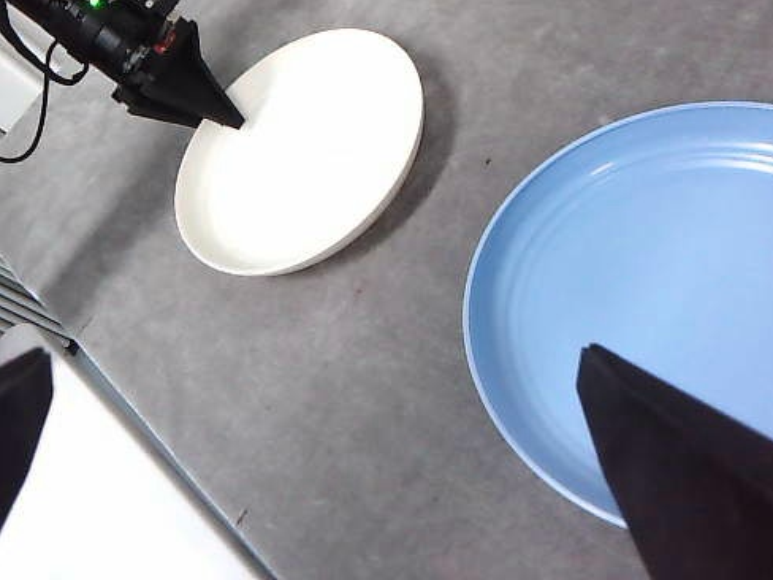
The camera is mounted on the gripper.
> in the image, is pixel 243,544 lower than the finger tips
yes
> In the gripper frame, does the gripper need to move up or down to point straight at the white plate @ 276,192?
down
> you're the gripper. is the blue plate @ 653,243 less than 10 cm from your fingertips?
no
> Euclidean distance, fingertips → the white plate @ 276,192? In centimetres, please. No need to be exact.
38 cm
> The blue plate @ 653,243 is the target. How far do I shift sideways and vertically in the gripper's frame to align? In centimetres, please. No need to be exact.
16 cm to the right, 7 cm down
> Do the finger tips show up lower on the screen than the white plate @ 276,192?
yes
